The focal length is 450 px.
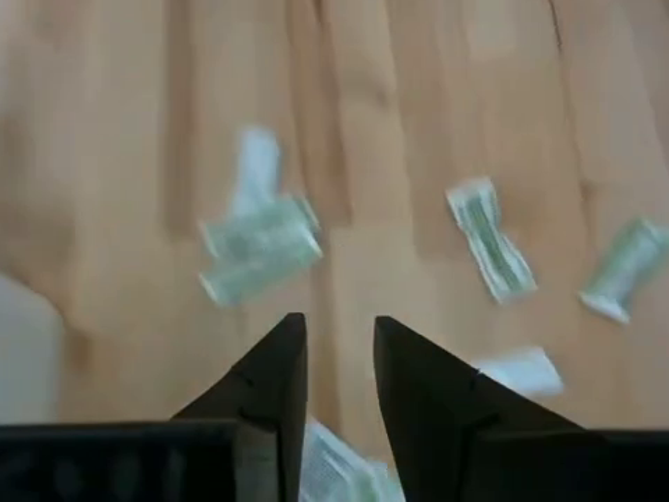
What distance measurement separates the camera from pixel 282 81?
0.25 meters

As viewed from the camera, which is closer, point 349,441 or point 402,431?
point 402,431

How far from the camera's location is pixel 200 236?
9.04 inches

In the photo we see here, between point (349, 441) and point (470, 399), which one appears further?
point (349, 441)

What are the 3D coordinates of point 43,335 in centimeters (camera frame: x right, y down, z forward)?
(-13.7, 4.0, 20.1)

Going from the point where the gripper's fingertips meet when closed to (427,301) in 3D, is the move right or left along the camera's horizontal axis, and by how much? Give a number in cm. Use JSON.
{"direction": "right", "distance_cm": 4.3}

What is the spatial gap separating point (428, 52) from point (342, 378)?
0.609ft

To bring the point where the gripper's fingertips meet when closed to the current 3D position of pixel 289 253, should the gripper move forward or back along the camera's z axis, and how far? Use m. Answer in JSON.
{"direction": "forward", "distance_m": 0.118}

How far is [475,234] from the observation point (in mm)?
233

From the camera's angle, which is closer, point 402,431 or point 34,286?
point 402,431

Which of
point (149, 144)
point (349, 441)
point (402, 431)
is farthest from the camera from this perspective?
point (149, 144)

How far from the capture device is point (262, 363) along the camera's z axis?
78 mm

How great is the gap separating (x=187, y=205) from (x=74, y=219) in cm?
6.1

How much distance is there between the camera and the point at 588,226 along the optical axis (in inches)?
9.31

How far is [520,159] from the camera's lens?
0.803 ft

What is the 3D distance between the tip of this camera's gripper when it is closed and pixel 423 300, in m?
0.12

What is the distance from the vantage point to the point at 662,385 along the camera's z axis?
21.8cm

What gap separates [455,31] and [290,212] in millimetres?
143

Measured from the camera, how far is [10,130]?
0.792 ft

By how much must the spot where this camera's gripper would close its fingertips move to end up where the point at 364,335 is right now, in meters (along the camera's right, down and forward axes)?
(0.012, 0.020, 0.110)

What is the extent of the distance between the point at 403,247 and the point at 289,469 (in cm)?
16.5

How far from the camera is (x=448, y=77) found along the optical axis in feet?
0.84

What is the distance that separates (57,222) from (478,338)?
22.4 centimetres

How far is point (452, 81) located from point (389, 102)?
0.04 metres

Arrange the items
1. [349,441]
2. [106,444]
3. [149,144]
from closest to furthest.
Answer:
1. [106,444]
2. [349,441]
3. [149,144]

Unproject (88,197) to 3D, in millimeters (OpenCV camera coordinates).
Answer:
(-132, -29, 233)

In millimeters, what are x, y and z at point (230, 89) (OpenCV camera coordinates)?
(-59, -91, 251)
